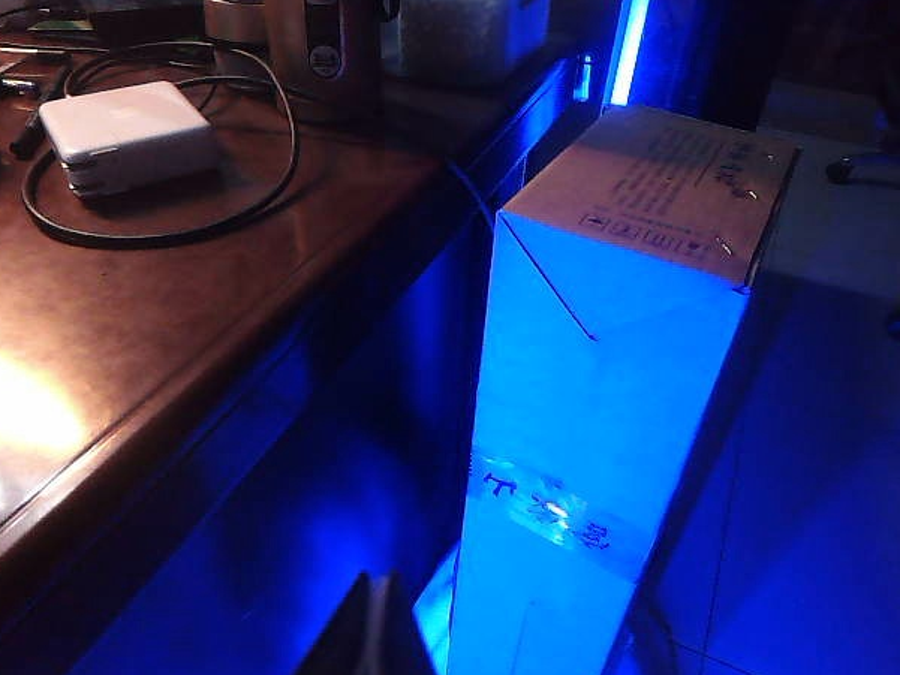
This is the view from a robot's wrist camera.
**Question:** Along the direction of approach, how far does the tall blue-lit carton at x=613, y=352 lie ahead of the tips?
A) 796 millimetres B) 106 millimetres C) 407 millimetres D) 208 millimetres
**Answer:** D

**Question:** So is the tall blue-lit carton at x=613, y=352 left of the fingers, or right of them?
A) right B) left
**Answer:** A

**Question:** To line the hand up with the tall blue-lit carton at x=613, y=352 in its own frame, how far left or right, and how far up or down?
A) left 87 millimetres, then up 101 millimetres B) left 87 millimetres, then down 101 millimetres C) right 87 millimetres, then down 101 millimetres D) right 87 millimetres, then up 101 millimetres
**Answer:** C

